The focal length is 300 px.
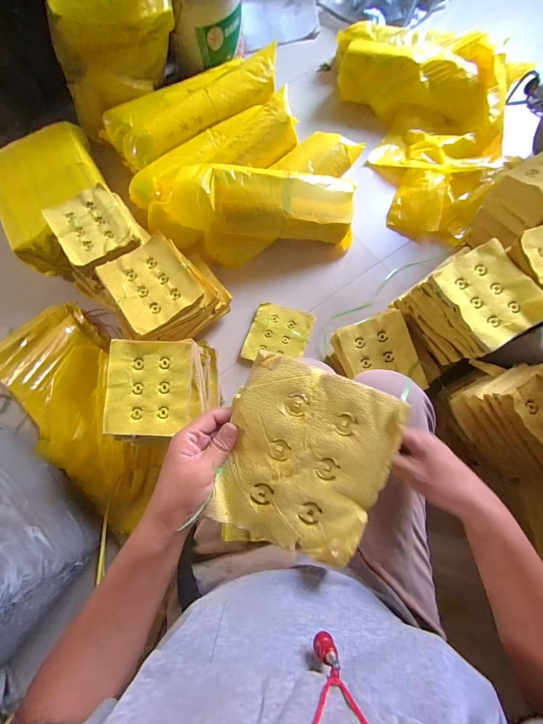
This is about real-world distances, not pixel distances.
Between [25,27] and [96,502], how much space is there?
1.76 m

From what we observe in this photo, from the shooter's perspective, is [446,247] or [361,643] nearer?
[361,643]

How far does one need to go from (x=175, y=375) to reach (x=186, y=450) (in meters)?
0.33

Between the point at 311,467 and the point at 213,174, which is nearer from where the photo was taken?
the point at 311,467

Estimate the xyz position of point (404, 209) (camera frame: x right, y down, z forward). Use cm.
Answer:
(42.7, -48.8, 94.7)

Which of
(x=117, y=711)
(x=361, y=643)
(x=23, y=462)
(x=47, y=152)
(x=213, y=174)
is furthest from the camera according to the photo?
(x=47, y=152)

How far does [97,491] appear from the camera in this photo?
0.75 m

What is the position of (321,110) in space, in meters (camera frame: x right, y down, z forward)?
(0.194, -0.977, 1.146)

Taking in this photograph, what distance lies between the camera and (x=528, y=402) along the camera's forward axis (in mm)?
541

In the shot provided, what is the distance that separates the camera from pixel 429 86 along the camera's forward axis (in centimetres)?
98.6

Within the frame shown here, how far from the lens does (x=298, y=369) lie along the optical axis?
308 mm

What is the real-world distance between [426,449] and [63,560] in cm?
69.7

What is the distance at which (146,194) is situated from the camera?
3.085ft

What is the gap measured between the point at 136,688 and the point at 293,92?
5.119ft

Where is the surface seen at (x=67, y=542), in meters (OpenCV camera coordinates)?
(-0.415, 0.366, 0.601)

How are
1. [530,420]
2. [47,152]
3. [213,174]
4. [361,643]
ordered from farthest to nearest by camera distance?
[47,152]
[213,174]
[530,420]
[361,643]

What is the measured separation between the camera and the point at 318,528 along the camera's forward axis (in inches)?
12.12

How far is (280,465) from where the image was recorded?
30.8cm

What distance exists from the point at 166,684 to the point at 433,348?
28.12 inches

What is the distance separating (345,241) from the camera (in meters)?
0.94

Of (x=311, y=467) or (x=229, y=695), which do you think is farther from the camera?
(x=311, y=467)

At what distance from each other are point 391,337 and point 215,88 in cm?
98.0

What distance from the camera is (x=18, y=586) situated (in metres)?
0.48
